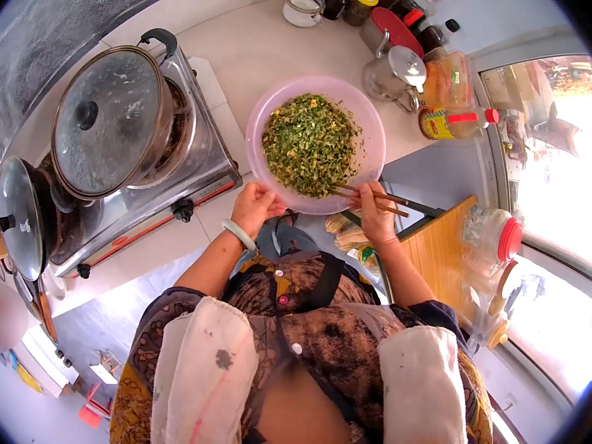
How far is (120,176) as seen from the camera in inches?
9.57

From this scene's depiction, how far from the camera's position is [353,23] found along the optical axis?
1.390 ft

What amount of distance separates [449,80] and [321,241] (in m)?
1.059

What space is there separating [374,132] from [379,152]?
0.044 metres

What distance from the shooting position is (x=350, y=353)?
0.612 ft

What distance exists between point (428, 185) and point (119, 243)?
3.541ft

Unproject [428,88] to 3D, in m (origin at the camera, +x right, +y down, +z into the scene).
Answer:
(0.349, -0.336, 0.436)

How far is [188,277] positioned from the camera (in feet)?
1.082

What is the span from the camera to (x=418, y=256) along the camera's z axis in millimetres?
556

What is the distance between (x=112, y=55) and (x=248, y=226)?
1.255 feet

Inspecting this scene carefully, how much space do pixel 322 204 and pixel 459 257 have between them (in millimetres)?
488

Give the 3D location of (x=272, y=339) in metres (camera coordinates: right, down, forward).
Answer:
(-0.021, 0.116, 0.202)

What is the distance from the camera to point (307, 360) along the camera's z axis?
0.181 meters

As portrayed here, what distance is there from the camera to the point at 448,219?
53.7 centimetres

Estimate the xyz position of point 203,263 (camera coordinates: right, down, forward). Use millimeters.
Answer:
(-145, 67, 333)

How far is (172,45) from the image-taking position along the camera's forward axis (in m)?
0.214

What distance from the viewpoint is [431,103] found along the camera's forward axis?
0.452 meters

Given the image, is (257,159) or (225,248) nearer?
(225,248)

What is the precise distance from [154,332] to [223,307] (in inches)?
5.05

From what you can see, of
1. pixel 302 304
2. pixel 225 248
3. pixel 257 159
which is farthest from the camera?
pixel 257 159

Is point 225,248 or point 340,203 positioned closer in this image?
point 225,248

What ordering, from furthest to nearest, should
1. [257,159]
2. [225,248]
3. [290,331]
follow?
[257,159], [225,248], [290,331]

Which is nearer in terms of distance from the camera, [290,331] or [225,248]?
[290,331]
